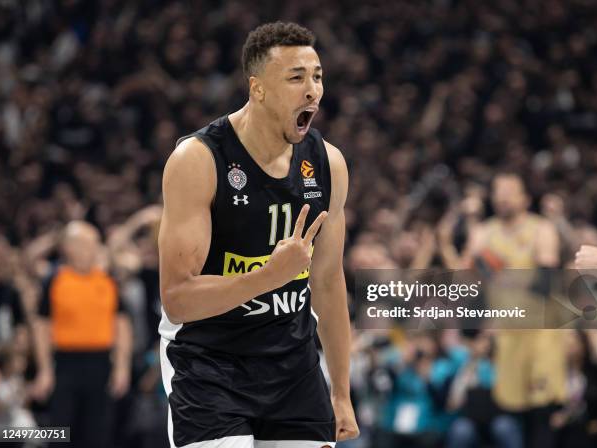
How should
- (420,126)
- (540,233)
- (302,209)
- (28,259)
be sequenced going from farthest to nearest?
(420,126) > (28,259) > (540,233) > (302,209)

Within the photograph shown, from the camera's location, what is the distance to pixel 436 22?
28.5 metres

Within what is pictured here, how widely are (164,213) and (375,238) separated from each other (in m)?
12.5

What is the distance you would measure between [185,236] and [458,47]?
2070cm

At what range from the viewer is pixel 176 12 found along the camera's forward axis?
28.1 m

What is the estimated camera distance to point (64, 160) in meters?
24.7

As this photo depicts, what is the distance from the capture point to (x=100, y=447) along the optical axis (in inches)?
648

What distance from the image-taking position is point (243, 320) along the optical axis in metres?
7.33

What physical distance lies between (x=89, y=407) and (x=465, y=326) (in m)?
7.06

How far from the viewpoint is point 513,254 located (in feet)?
51.2

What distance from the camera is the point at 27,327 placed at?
1741cm

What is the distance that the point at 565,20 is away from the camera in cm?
2843

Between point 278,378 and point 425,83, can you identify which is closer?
point 278,378

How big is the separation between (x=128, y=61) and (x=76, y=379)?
11.4 meters

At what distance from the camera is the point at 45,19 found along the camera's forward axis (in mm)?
28674

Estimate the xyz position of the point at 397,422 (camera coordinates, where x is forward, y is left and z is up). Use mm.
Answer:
(16640, -785, -1574)

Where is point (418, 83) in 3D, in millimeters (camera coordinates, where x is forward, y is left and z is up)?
(26843, -1535, 1798)

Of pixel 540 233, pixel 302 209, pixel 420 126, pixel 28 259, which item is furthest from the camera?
pixel 420 126

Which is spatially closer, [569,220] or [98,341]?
[98,341]

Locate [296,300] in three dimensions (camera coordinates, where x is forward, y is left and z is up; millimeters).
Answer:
(7547, 7, -275)

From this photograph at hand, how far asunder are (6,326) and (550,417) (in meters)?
4.95

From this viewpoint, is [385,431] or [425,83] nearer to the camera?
[385,431]

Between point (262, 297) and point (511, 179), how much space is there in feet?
28.3
